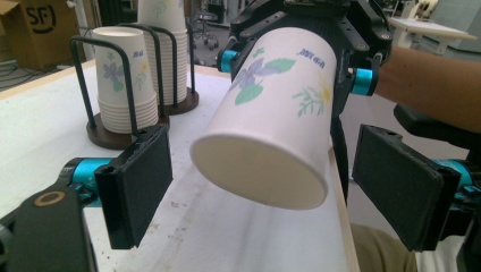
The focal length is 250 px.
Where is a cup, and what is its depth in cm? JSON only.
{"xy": [272, 113], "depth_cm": 9.4}
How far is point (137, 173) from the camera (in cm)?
7.7
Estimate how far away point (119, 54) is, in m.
0.252
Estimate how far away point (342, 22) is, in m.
0.174
